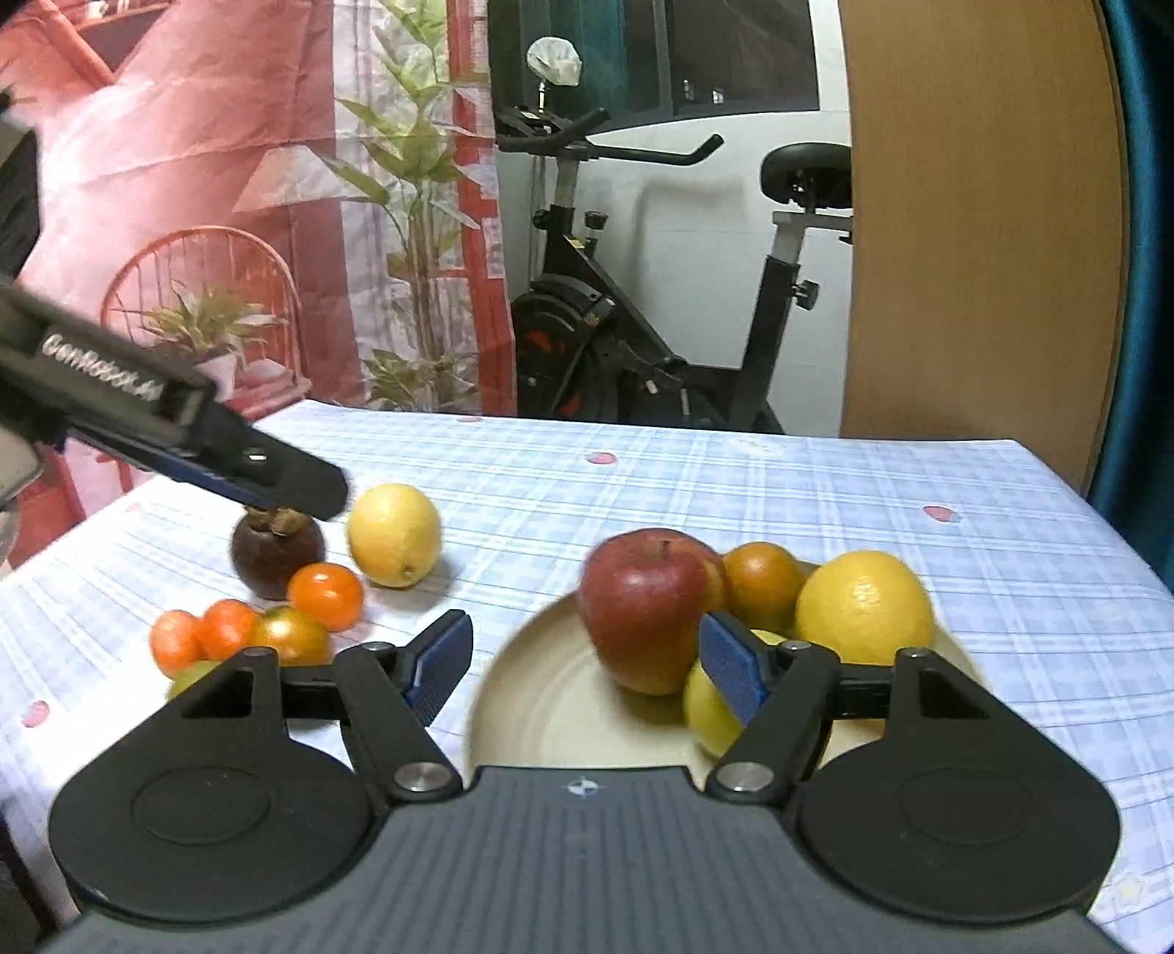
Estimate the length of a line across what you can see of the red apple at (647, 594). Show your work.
Actual size: about 6.1 cm
Edges: (608, 672), (680, 532)
Size in pixels = sqrt((680 - 608)^2 + (672 - 532)^2) = 157 px
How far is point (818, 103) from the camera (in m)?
0.932
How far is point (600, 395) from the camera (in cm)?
129.9
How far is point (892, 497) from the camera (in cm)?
35.8
